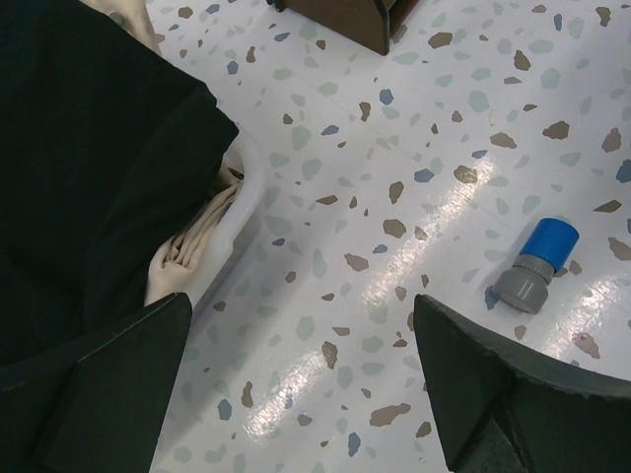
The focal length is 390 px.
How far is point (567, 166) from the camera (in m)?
0.291
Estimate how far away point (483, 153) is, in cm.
30.7
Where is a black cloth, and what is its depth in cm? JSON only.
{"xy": [116, 140], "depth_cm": 21.7}
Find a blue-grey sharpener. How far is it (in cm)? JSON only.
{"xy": [520, 286], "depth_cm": 25.4}
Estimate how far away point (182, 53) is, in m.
0.397
